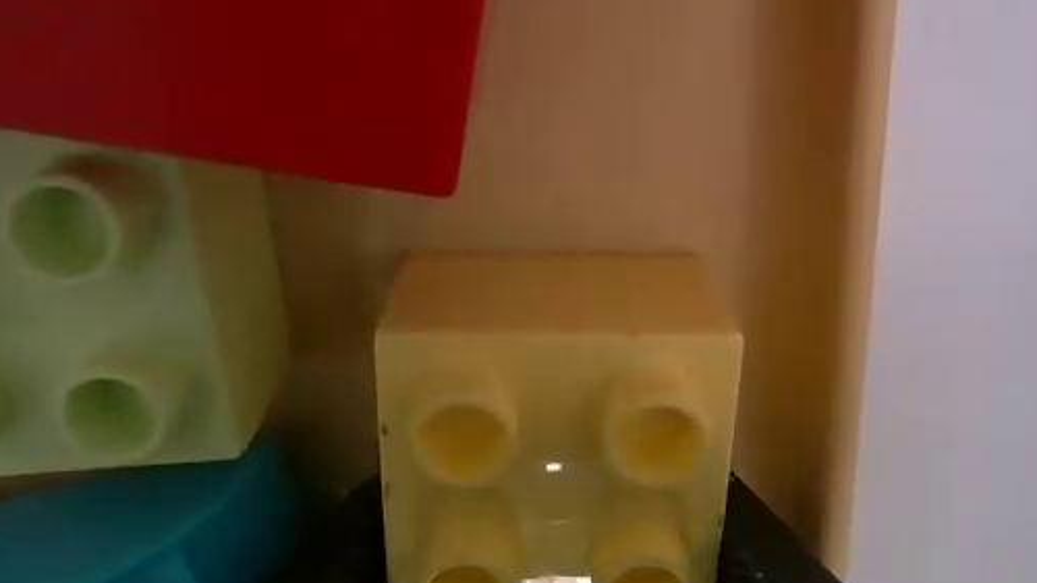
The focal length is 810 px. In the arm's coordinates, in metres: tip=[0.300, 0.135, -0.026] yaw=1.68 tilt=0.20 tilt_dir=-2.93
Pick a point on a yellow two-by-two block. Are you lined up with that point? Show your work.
Yellow two-by-two block: pixel (561, 386)
Going straight down, the gripper lands at: (548, 517)
Error right in the picture ≈ 0.002 m
Error up in the picture ≈ 0.026 m
Picture right, in the arm's axes = (cos(yaw), sin(yaw)) = (cos(1.68), sin(1.68)) = (-0.109, 0.994)
Picture up, in the arm's axes = (-sin(yaw), cos(yaw)) = (-0.994, -0.109)
Move = error right × picture right + error up × picture up = 0.002 × (-0.109, 0.994) + 0.026 × (-0.994, -0.109) = (-0.026, -0.001) m
Target = tip + move = (0.300, 0.135) + (-0.026, -0.001) = (0.274, 0.134) m
Length of the move = √((-0.026)² + (-0.001)²) = 0.026 m
Lined up (within 0.02 m)? 0.026 ≥ 0.02, so no
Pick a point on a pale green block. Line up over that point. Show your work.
Pale green block: pixel (73, 299)
Going straight down, the gripper lands at: (548, 517)
Error right in the picture ≈ -0.038 m
Error up in the picture ≈ 0.034 m
Picture right, in the arm's axes = (cos(yaw), sin(yaw)) = (cos(1.68), sin(1.68)) = (-0.109, 0.994)
Picture up, in the arm's axes = (-sin(yaw), cos(yaw)) = (-0.994, -0.109)
Move = error right × picture right + error up × picture up = -0.038 × (-0.109, 0.994) + 0.034 × (-0.994, -0.109) = (-0.030, -0.041) m
Target = tip + move = (0.300, 0.135) + (-0.030, -0.041) = (0.270, 0.094) m
Length of the move = √((-0.030)² + (-0.041)²) = 0.051 m
Lined up before moving (within 0.02 m)? 0.051 ≥ 0.02, so no
